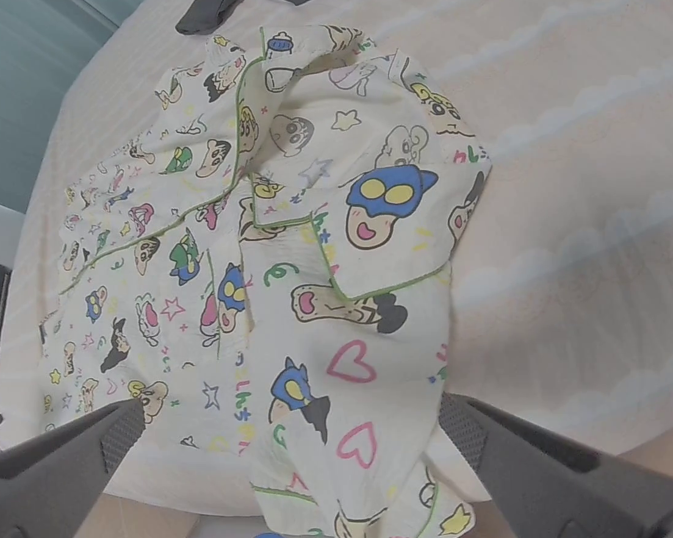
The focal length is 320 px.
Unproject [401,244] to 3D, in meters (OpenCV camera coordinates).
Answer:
(0.035, -0.013, 0.169)

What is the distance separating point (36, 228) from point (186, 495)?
79.7 centimetres

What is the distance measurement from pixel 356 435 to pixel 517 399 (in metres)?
0.083

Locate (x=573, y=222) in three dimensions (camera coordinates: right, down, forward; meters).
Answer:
(0.131, -0.023, 0.154)

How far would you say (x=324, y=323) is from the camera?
16.8cm

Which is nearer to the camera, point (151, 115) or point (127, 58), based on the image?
point (151, 115)

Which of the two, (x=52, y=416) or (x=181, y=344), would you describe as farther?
(x=52, y=416)

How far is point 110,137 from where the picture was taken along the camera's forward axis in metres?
0.470

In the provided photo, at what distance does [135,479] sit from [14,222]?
8.468ft

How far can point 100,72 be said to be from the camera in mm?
716

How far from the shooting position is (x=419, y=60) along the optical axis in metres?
0.219

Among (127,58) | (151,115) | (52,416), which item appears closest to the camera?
(52,416)

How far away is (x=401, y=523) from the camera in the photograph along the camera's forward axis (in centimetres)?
15.2

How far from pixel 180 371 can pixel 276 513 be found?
133 millimetres

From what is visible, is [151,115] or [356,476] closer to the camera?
[356,476]

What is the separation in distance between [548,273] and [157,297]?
0.307 m

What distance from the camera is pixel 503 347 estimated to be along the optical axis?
157 mm

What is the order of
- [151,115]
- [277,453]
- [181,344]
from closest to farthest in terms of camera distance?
[277,453]
[181,344]
[151,115]

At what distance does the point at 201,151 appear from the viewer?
29.3cm

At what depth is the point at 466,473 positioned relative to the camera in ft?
0.497

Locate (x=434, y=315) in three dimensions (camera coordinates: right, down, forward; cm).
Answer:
(5.2, 2.5, 16.8)

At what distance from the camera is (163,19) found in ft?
1.856

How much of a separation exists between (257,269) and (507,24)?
26.6 cm
